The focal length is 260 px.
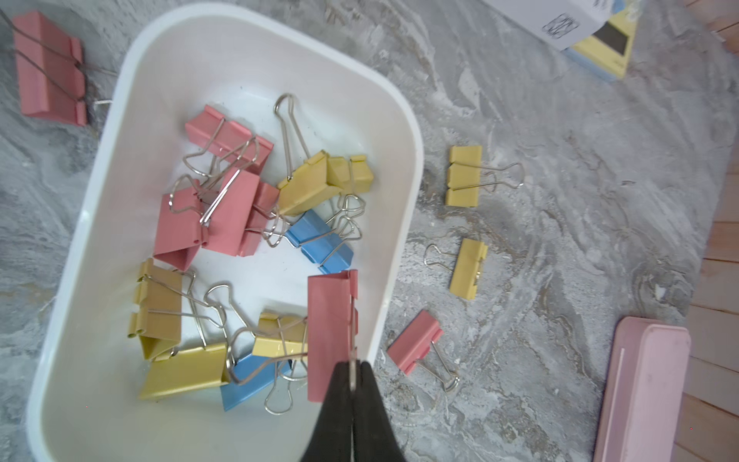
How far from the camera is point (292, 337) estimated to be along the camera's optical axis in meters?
0.193

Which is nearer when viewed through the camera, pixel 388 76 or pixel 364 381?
pixel 364 381

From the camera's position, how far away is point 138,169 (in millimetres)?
141

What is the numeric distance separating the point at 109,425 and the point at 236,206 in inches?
5.41

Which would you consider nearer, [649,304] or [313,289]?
[313,289]

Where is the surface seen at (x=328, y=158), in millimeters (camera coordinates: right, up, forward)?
(-18, 43, 174)

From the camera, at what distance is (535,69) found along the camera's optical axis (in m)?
0.264

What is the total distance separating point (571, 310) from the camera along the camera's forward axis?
0.296m

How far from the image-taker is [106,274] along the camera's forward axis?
0.138 m

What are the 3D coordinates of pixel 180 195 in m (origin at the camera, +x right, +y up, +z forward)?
(-0.108, 0.019, 0.161)

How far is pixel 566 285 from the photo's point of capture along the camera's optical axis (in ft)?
0.956

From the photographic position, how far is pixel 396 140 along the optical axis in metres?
0.178

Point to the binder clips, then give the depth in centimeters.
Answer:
[229,212], 16.3 centimeters

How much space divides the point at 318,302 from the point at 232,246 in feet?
0.280

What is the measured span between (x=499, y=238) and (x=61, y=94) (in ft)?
1.164

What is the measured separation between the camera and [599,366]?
1.025 ft

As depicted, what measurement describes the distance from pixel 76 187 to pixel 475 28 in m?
0.346

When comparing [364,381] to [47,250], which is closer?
[364,381]
